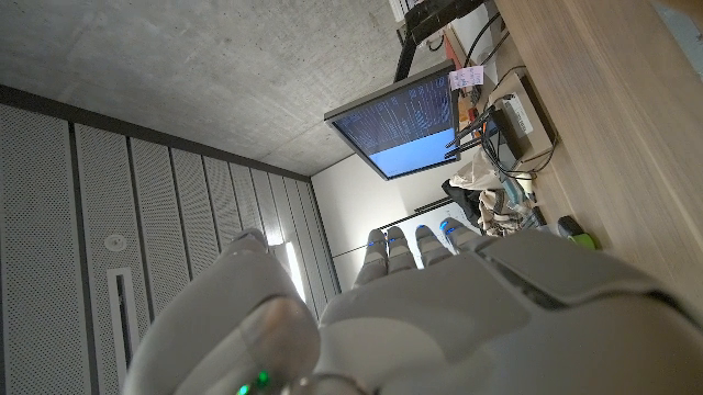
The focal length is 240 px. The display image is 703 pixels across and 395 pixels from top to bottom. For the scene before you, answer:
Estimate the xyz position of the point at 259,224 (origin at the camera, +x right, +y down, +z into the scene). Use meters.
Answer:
(-0.714, 0.103, 1.870)

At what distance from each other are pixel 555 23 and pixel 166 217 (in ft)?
5.351

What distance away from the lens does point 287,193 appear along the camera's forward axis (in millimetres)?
2271

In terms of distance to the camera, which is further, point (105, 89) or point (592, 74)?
point (105, 89)

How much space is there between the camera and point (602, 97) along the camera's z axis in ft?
1.009

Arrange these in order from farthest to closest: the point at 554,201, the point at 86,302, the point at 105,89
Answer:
the point at 105,89 → the point at 86,302 → the point at 554,201

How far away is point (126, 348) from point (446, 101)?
1.482 m

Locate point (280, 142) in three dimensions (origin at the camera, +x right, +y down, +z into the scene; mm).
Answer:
(-567, -490, 1915)

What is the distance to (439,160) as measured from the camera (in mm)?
1084

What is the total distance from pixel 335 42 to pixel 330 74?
0.653 feet

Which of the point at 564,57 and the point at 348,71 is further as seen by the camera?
the point at 348,71

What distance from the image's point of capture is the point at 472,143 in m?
0.790

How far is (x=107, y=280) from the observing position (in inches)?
40.04

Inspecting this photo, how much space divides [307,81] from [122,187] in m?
1.061

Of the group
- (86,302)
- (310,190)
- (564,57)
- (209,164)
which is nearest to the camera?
(564,57)

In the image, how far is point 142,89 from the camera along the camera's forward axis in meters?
1.145

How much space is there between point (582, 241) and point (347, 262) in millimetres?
2092

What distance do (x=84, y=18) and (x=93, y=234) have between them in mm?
748

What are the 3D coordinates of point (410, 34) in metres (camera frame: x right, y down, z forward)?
(0.185, -0.518, 0.782)

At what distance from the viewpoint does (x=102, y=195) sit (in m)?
1.099

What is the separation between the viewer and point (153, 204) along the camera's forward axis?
1271 mm

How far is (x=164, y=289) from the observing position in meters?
1.191

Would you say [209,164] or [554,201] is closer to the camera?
[554,201]
